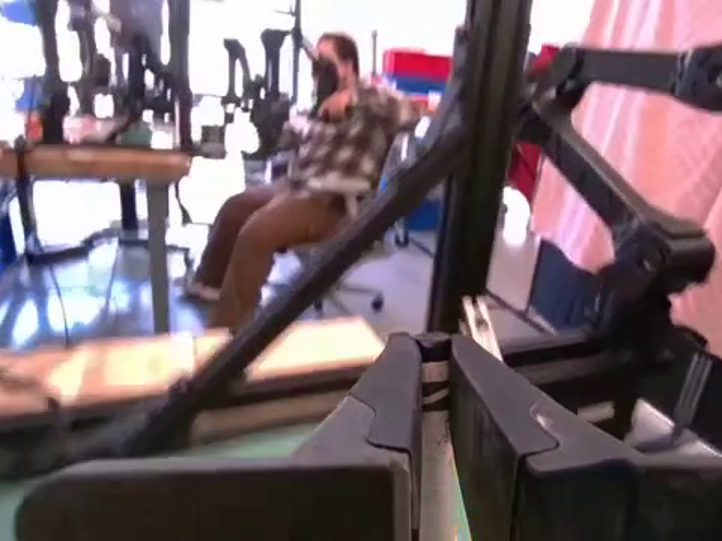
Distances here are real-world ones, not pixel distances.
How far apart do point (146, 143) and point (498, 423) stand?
1614mm

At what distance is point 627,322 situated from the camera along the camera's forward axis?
0.458 m

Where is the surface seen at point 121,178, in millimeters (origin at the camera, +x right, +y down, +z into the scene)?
(-661, -256, 1385)

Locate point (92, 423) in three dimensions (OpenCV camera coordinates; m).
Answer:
(-0.172, 0.098, 0.320)

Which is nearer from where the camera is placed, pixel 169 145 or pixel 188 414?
pixel 188 414

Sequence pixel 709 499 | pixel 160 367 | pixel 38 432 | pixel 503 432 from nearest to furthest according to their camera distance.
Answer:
pixel 709 499, pixel 503 432, pixel 38 432, pixel 160 367

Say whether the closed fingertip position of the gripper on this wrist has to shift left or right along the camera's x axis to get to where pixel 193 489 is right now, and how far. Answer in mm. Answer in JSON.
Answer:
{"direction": "left", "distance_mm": 29}

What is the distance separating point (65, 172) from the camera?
1334 mm

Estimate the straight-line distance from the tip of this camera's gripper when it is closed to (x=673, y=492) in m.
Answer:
0.074

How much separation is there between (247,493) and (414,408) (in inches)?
1.57

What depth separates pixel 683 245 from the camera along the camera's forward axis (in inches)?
16.31

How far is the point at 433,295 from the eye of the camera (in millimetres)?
376

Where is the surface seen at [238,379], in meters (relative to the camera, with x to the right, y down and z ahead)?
(-0.080, 0.072, 0.325)

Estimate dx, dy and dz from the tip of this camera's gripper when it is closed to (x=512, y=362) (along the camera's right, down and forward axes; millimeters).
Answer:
(111, 58, 294)

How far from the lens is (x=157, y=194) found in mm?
1521

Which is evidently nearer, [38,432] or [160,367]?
[38,432]

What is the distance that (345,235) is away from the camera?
1.058 ft

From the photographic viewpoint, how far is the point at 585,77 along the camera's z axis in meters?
0.502

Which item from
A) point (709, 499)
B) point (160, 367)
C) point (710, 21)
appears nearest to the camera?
point (709, 499)

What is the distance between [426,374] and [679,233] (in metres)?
0.429

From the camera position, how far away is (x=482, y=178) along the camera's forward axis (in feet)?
1.110

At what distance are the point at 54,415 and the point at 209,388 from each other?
0.100 meters

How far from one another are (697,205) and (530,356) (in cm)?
138.8

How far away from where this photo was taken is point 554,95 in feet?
1.691

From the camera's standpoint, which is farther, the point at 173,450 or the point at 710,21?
the point at 710,21

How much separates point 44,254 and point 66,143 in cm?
104.2

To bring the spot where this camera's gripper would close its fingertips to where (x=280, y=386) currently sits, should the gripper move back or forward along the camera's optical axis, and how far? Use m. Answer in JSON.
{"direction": "forward", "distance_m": 0.247}
